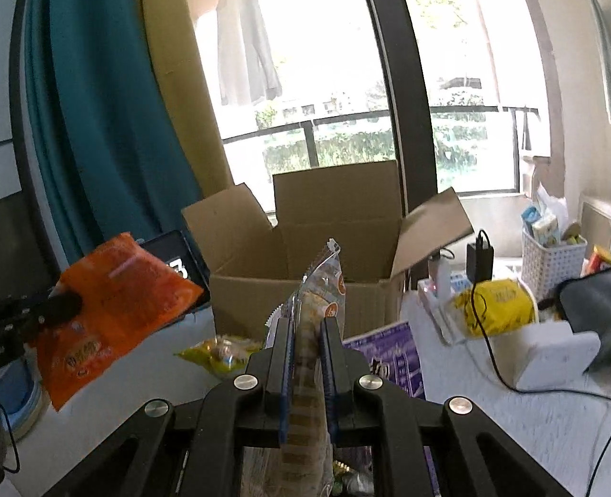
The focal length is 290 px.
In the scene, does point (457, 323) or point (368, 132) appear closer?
point (457, 323)

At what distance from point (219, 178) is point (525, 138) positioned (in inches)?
85.41

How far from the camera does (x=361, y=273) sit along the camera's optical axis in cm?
59.1

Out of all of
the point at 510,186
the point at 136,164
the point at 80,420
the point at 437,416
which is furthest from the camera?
the point at 510,186

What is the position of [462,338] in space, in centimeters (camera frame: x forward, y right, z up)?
(36.1, 22.3, -12.7)

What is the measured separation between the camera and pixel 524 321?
32.7cm

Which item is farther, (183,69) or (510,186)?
(510,186)

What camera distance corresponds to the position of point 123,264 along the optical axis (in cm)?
20.4

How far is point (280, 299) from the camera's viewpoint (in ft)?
1.26

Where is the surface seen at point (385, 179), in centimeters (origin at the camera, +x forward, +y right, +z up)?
(52.7, 15.0, 12.9)

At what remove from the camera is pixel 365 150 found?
1.87 meters

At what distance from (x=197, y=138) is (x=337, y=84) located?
5.144ft

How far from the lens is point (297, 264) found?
0.64 m

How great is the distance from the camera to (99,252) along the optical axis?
19.7 cm

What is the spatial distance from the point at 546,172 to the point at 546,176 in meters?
0.03

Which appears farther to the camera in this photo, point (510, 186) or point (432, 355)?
point (510, 186)

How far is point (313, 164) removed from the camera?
196.6 cm

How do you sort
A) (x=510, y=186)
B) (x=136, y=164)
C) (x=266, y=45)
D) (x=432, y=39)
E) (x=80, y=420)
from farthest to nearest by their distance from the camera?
1. (x=510, y=186)
2. (x=432, y=39)
3. (x=266, y=45)
4. (x=136, y=164)
5. (x=80, y=420)

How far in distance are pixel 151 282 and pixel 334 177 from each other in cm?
43.2

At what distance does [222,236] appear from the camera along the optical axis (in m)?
0.49

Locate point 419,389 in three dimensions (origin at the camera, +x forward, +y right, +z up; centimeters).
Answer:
(24.8, 11.2, -13.8)

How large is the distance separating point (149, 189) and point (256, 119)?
5.223 feet

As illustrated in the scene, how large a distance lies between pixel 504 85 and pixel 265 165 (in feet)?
6.27
